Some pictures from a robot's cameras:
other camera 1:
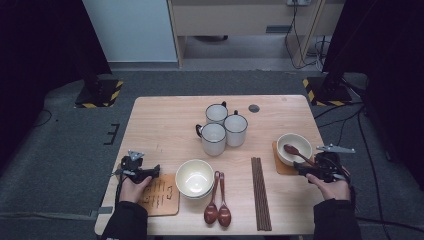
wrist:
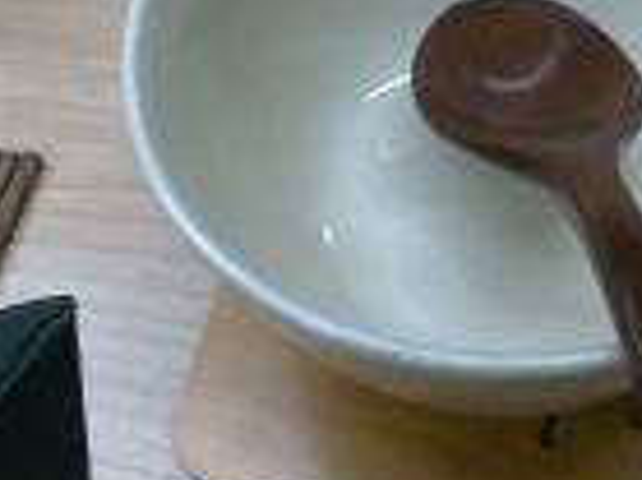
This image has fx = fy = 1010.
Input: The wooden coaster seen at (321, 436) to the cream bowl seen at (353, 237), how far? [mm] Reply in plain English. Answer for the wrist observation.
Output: The wooden coaster seen at (321, 436) and the cream bowl seen at (353, 237) are 41 millimetres apart.
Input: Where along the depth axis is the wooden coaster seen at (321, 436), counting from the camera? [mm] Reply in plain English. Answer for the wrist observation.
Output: Seen from the camera, the wooden coaster seen at (321, 436) lies at a depth of 193 millimetres.
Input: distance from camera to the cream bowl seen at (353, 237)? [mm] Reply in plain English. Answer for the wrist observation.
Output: The photo places the cream bowl seen at (353, 237) at a depth of 205 millimetres.
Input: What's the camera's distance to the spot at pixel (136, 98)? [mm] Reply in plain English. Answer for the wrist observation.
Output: The distance from the camera to the spot at pixel (136, 98) is 155 millimetres.
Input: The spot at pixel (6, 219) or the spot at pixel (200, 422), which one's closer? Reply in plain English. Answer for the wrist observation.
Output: Of the spot at pixel (200, 422) and the spot at pixel (6, 219), the lower depth value goes to the spot at pixel (200, 422).
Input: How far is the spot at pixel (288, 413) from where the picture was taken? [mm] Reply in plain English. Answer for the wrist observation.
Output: The spot at pixel (288, 413) is at a depth of 196 millimetres.
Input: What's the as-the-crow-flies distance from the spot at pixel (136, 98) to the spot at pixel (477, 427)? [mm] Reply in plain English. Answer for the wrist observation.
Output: Between the spot at pixel (136, 98) and the spot at pixel (477, 427), the distance is 87 millimetres.
